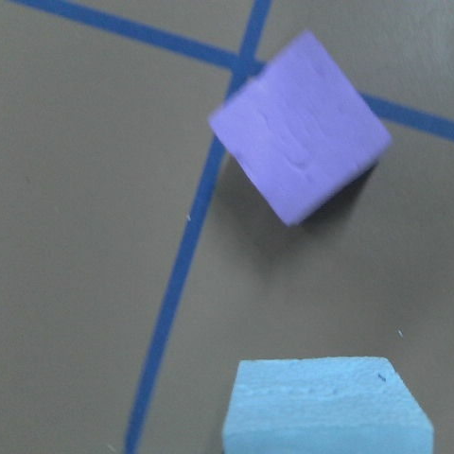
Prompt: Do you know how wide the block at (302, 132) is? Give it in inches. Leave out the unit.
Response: 2.4

